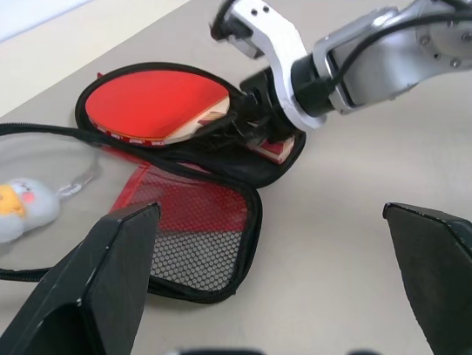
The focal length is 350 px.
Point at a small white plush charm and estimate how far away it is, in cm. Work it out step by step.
Location: (8, 209)
Opposite edges: (7, 181), (17, 237)
Apparent size = √((17 − 7)² + (237 − 181)²) = 57 px
Real size ≈ 4.5 cm
Distance = focal length × real size / apparent size = 350 × 4.5 / 57 = 27.6 cm
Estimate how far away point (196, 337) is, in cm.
22.8
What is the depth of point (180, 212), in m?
0.291
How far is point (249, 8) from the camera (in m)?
0.243
